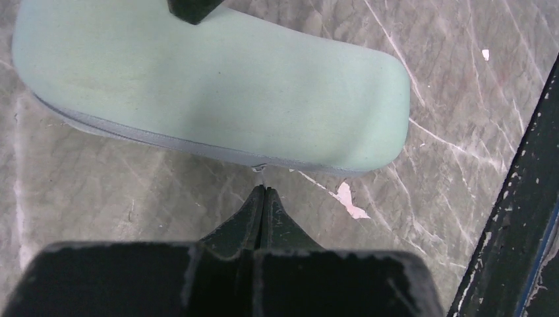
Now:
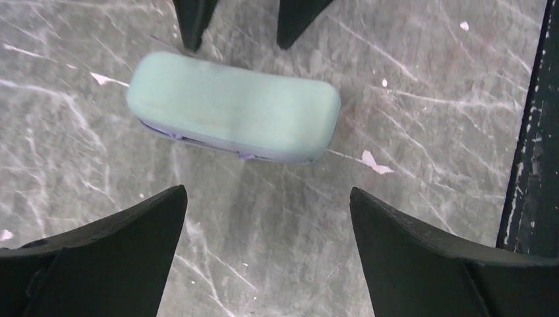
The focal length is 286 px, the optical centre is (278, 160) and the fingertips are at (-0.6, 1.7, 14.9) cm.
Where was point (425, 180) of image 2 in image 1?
[400, 236]
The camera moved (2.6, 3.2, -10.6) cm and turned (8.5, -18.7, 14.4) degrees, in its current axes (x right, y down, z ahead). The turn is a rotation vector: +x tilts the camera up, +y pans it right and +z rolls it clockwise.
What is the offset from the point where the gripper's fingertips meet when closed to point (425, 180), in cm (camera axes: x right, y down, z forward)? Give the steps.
Match in image 1: (400, 236)
Lens distortion: small
Without the rotation = (400, 236) rotated by (-8.5, 18.7, -14.4) degrees = (573, 252)
Shift in x = 573 - 425 = 148 px
Pixels from centre = 573 - 278 = 295 px
Depth = (focal length × move right - pixels from centre × move ahead) / shift = (286 × 2.6 - 295 × (-10.6)) / 148 = (743.6 - (-3127)) / 148 = 3870.6 / 148 = 26.2 cm
Right of the camera = (x - centre x) × depth / focal length = (425 - 278) × 26.2 / 286 = 13.5 cm
Down from the camera = (y - centre y) × depth / focal length = (180 - 160) × 26.2 / 286 = 1.8 cm
From the fingertips = (right, down, depth) - fingertips = (13.5, 1.8, 26.2) - (-0.6, 1.7, 14.9) = (14.1, 0.1, 11.3) cm
Between the fingers? no
